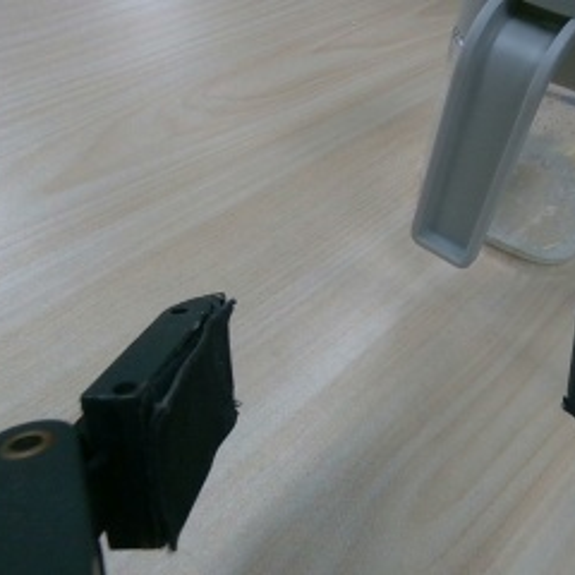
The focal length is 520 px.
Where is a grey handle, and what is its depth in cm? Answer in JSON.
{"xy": [518, 41], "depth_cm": 12.4}
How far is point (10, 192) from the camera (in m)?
0.192
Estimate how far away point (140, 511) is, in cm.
6.8
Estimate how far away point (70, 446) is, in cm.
6.5
